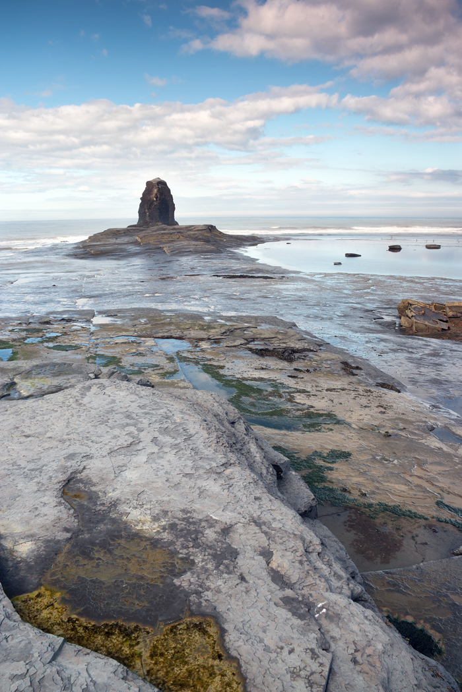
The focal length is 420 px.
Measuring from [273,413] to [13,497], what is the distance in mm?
3328

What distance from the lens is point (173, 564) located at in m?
1.83

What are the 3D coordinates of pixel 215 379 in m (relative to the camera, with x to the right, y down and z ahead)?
(-0.23, 0.50, 6.11)

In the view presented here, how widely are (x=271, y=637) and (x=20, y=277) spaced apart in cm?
2079

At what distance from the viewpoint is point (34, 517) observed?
2084 mm

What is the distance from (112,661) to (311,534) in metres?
1.07

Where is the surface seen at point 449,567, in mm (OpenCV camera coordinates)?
(1483, 1506, 2832)

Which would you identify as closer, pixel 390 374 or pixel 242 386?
pixel 242 386

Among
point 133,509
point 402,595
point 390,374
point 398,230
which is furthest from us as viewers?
point 398,230

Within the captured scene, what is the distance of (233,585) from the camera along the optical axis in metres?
1.74

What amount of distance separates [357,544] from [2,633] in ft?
7.75

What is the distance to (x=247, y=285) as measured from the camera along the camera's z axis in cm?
1662

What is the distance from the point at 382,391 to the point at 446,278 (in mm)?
15640

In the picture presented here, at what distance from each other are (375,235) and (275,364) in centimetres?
6141

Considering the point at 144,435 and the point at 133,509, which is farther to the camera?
the point at 144,435

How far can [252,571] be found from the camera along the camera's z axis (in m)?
1.81

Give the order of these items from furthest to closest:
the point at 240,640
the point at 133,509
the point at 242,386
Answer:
1. the point at 242,386
2. the point at 133,509
3. the point at 240,640

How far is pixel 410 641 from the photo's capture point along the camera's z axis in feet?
7.38

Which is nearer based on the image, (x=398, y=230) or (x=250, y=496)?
(x=250, y=496)

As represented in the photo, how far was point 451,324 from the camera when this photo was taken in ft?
32.9

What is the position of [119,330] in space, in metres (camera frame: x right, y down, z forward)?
(-2.36, -0.33, 8.85)

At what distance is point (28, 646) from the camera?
1.43m

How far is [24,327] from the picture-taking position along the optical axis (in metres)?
9.08
